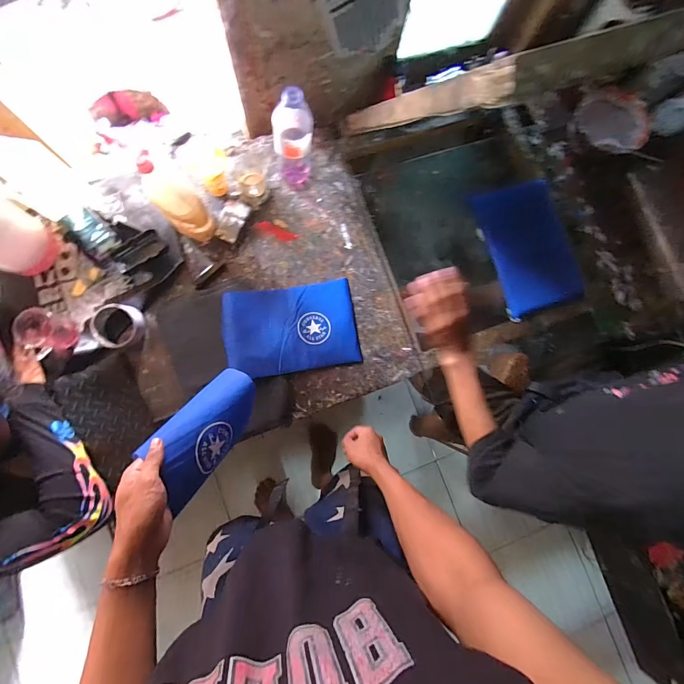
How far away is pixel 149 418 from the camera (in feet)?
2.430

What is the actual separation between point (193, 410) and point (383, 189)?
925mm

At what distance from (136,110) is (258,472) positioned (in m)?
1.256

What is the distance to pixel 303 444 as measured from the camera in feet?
4.539

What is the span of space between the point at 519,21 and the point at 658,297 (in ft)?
2.372

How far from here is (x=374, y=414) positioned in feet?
4.420

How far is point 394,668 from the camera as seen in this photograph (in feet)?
0.678

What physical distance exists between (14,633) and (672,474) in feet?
6.976

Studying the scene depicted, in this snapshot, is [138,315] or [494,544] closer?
[138,315]

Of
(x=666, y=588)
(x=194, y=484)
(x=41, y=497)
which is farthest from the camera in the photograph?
(x=666, y=588)

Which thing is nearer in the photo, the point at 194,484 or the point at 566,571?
the point at 194,484

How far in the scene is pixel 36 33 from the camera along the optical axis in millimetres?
1142

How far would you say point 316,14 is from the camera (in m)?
0.645

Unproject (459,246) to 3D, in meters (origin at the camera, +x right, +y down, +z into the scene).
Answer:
(0.372, -0.303, 1.142)

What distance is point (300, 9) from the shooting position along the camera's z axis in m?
0.629

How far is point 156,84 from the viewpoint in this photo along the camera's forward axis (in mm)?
1485

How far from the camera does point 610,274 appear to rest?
82.3cm

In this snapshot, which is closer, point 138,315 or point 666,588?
point 138,315

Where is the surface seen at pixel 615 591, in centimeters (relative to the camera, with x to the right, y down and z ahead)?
(97.7, 89.3, 128.5)

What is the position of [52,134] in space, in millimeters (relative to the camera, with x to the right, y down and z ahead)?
(-997, -714, 1236)

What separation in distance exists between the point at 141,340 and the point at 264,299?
269mm

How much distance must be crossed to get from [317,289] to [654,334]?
0.803m

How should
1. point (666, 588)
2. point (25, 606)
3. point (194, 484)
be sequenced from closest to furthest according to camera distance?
point (194, 484)
point (25, 606)
point (666, 588)
